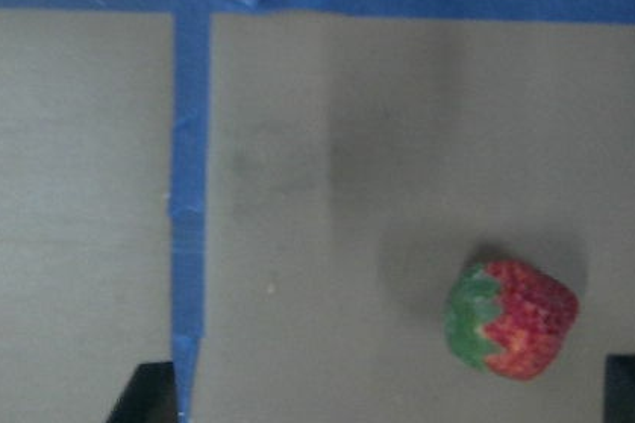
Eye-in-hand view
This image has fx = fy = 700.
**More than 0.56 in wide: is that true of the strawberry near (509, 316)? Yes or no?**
Yes

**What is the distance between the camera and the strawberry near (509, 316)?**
I'd estimate 7 in.

